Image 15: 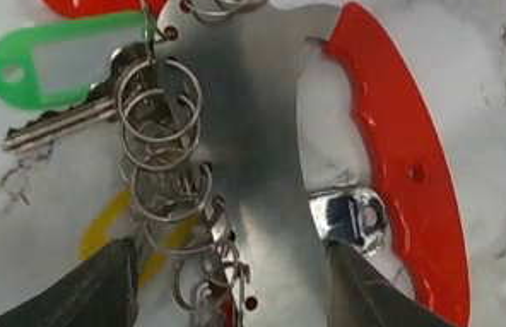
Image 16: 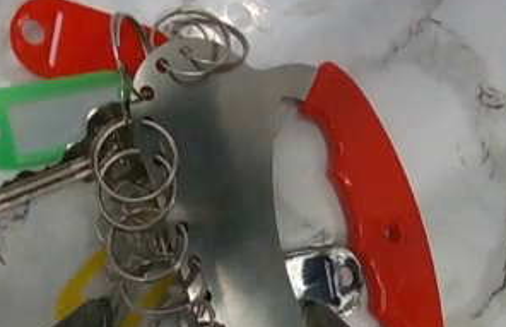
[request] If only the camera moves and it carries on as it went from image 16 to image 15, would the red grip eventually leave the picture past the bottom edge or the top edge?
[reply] the top edge
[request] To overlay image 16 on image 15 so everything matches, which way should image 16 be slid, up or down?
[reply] up
